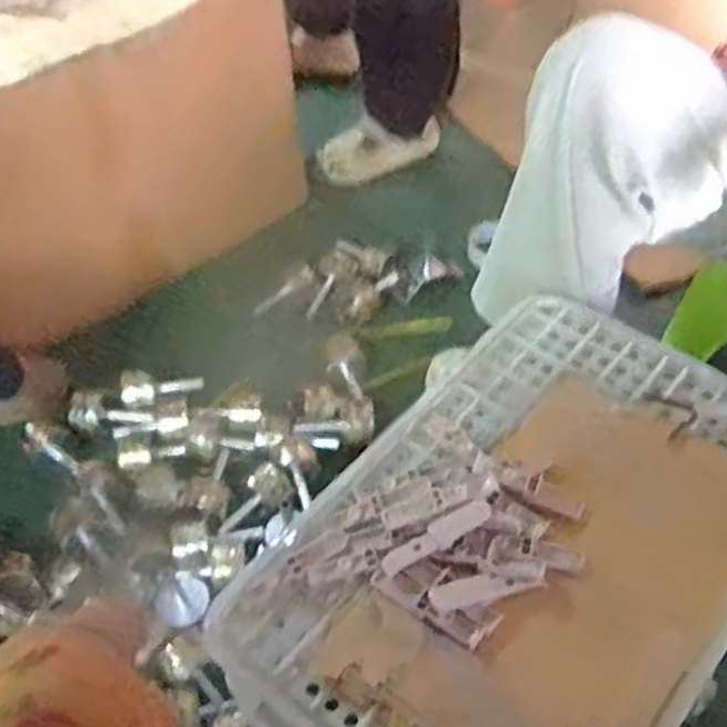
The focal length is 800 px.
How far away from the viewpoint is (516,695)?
564mm

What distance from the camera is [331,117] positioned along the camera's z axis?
1767 mm

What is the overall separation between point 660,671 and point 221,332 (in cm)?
89.2

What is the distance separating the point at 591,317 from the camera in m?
0.859

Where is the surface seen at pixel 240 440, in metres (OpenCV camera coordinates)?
(-0.161, 0.109, 1.082)

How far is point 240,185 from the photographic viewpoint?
143.3 cm

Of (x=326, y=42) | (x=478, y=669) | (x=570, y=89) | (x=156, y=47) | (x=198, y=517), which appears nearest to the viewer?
(x=478, y=669)

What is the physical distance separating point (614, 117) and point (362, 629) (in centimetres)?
54.2

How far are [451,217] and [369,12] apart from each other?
38.7cm

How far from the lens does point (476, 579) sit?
2.034ft

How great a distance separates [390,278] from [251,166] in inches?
12.57

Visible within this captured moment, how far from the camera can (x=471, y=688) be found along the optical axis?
0.570 metres

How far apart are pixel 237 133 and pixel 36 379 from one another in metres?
0.498

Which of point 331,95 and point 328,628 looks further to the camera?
point 331,95

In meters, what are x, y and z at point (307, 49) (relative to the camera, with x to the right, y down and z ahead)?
(-0.103, -0.602, 1.727)

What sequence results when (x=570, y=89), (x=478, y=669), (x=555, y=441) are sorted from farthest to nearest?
(x=570, y=89)
(x=555, y=441)
(x=478, y=669)

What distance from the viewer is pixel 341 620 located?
0.623 metres

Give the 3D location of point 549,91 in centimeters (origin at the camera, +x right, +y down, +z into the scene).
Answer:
(18.6, -25.9, 83.4)

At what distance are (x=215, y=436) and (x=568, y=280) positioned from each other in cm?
49.8

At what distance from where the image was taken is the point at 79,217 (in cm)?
125.4

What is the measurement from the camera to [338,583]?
65.1 centimetres

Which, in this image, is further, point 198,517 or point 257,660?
point 198,517
